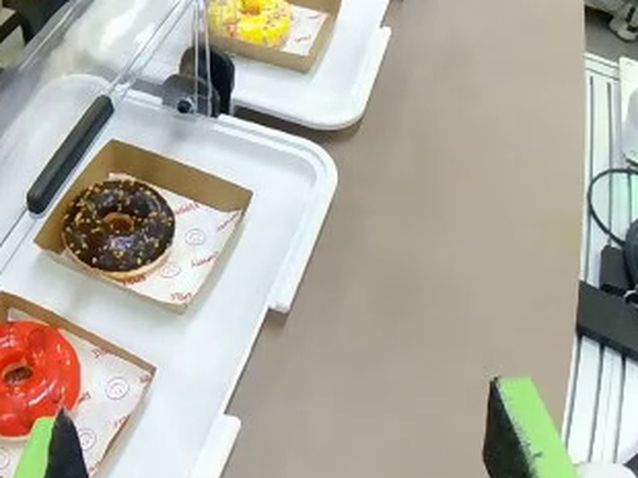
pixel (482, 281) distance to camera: 656mm
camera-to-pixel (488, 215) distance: 700mm
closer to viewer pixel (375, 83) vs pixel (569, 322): pixel (569, 322)
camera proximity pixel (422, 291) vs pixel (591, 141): pixel (422, 291)
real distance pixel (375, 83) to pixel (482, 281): 255mm
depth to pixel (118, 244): 583mm
